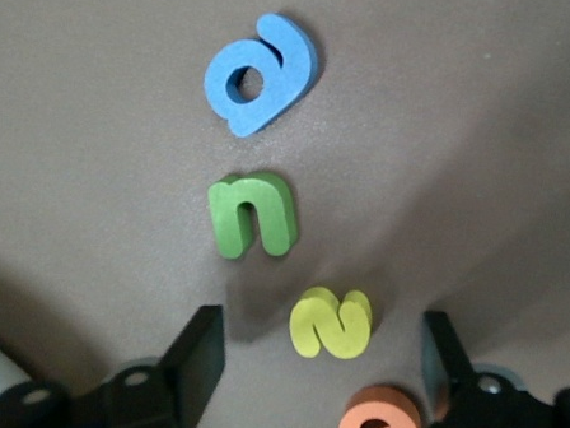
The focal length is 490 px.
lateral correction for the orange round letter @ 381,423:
1.8 centimetres right
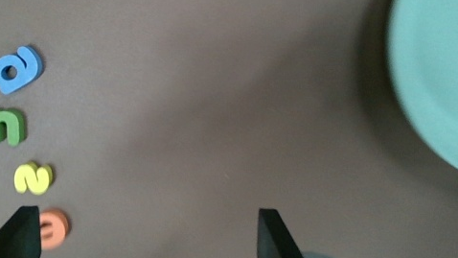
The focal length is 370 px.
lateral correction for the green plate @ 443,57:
19.0 centimetres right
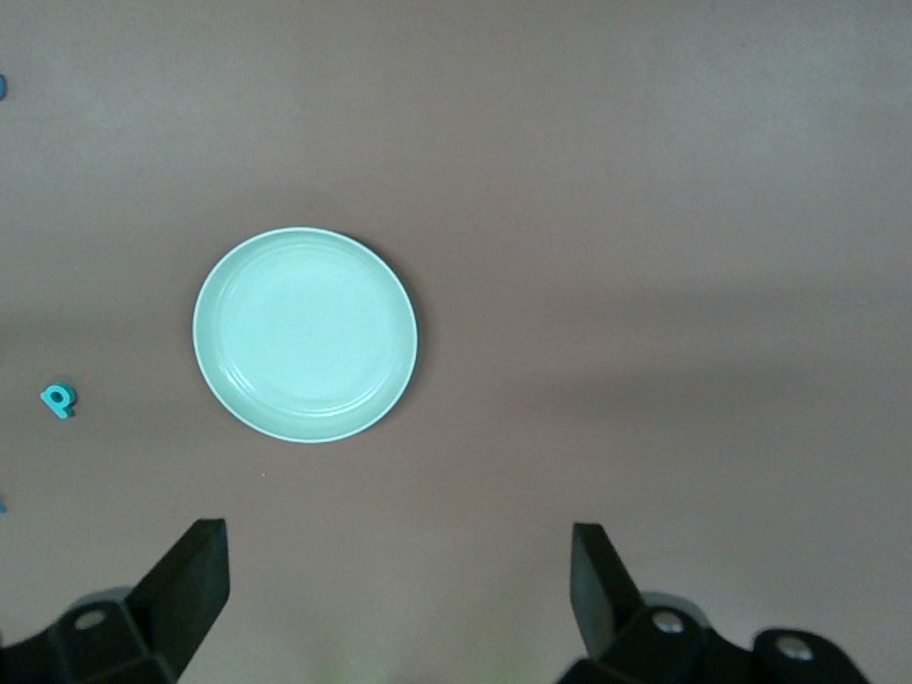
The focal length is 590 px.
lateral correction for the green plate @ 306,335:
11.2 centimetres left
